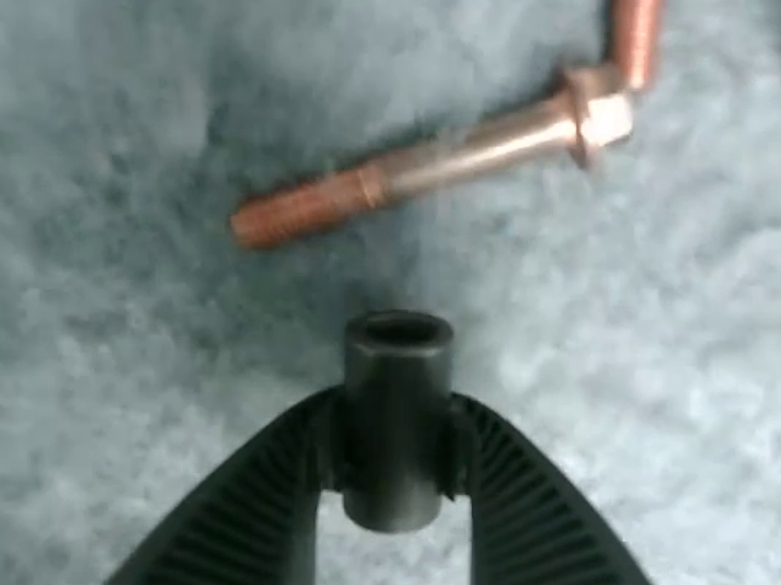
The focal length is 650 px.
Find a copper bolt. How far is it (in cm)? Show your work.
Location: (585, 115)
Edge pixels: (261, 248), (628, 97)
Apparent size = sqrt((628 - 261)^2 + (248 - 97)^2) = 397 px
Actual size ≈ 7.1 cm
Depth = focal length * actual size / apparent size = 650 * 7.1 / 397 = 11.6 cm
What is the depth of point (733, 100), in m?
0.123
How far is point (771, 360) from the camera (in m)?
0.128
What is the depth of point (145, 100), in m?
0.121
